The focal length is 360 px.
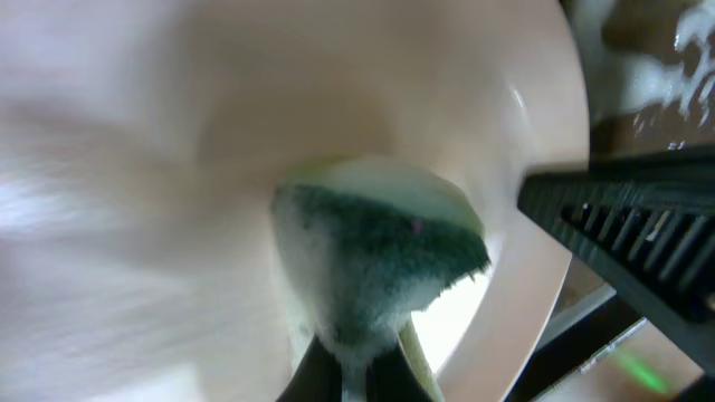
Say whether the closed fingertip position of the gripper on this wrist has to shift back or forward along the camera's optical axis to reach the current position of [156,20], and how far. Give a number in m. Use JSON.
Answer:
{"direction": "back", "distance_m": 0.018}

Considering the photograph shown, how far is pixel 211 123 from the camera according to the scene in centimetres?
9.1

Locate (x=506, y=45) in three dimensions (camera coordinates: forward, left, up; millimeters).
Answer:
(118, -49, 52)

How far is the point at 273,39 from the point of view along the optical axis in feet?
0.293

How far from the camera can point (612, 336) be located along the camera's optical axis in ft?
0.658

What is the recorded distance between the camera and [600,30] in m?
0.132

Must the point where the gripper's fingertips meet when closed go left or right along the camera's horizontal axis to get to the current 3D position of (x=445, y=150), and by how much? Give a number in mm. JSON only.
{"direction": "right", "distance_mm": 31}

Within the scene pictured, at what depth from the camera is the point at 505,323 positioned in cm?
16.7

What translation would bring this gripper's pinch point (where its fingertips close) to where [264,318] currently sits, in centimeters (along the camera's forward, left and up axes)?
(1.6, 2.8, -0.2)

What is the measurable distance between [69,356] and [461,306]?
0.442 ft

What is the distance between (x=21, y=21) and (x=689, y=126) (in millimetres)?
252

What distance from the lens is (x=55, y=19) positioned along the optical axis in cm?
7.0

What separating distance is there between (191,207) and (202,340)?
4.1 cm

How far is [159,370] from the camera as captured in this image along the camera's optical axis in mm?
104

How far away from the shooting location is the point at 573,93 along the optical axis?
13.7 cm

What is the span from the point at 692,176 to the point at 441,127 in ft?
0.243

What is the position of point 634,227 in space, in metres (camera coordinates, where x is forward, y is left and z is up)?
(0.121, -0.093, -0.009)

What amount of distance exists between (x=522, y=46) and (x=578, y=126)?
0.046 metres

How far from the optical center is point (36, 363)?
8.7 cm

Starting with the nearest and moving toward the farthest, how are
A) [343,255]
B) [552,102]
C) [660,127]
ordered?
[343,255]
[552,102]
[660,127]

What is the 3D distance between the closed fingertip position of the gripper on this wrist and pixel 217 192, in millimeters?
51

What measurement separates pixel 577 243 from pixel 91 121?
0.151 metres

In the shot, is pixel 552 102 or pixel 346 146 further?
pixel 552 102

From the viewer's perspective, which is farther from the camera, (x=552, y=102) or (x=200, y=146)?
(x=552, y=102)

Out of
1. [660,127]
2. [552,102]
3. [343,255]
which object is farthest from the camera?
[660,127]

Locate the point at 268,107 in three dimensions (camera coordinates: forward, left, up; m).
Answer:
(0.095, 0.023, 0.025)

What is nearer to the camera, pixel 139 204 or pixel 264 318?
pixel 139 204
